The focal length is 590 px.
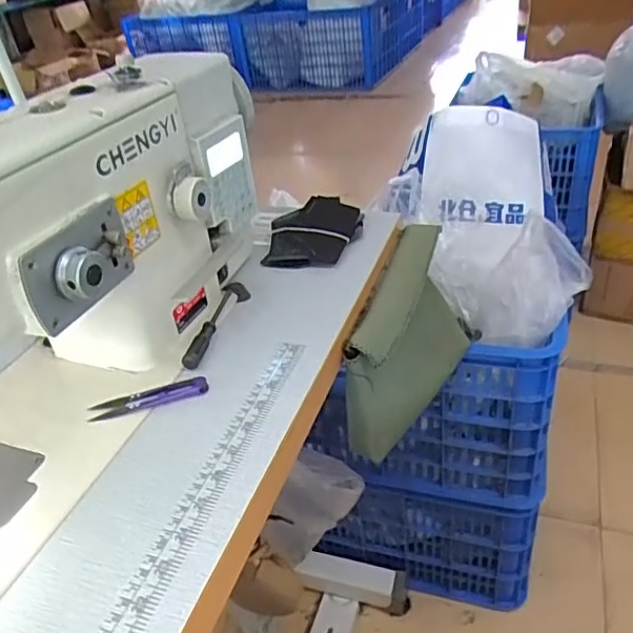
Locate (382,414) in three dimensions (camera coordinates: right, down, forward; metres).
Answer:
(0.070, 0.105, 0.629)

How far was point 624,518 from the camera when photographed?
1574 mm

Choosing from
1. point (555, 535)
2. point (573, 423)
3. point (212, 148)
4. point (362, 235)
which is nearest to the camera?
point (212, 148)

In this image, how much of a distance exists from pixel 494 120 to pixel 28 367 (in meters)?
0.745

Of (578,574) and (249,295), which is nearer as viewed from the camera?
(249,295)

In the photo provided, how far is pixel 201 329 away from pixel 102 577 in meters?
0.248

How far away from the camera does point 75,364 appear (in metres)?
0.563

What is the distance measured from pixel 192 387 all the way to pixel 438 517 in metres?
0.647

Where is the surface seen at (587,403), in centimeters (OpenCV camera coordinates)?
(72.0, 23.1, 156.6)

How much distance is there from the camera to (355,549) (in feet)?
3.619

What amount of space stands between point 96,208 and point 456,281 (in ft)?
1.917

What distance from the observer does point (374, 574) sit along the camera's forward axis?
107.3cm

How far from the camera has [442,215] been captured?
92.1 centimetres

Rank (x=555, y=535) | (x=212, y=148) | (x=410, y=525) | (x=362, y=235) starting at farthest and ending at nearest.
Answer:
(x=555, y=535) > (x=410, y=525) > (x=362, y=235) > (x=212, y=148)

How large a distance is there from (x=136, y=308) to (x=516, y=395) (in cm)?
51.8

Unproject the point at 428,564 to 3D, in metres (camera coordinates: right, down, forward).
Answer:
(0.203, 0.449, 1.067)

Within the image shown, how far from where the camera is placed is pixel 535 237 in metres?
0.783

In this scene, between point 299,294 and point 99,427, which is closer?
point 99,427

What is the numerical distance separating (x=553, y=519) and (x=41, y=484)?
1052 millimetres

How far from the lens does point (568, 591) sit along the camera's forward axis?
108.5 cm

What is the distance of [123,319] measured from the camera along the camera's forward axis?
53.4 cm

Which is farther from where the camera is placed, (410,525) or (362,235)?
(410,525)

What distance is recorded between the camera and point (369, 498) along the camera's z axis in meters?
1.027
